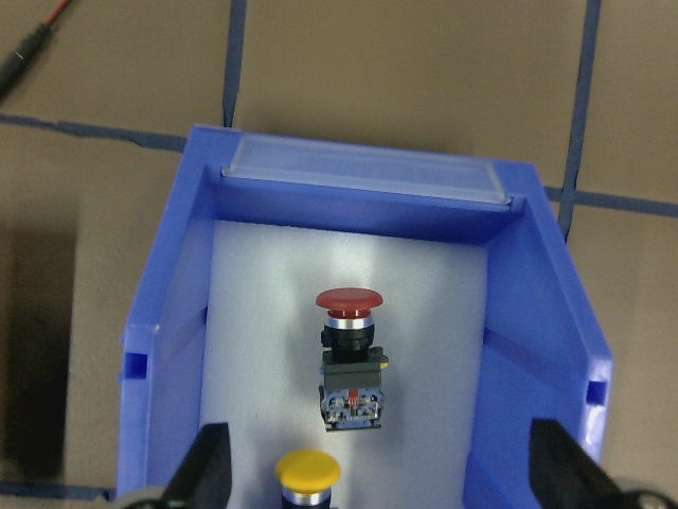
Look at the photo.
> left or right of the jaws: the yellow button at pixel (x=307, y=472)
Left
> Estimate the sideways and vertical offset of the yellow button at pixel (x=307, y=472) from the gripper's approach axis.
Left 0.032 m, down 0.088 m
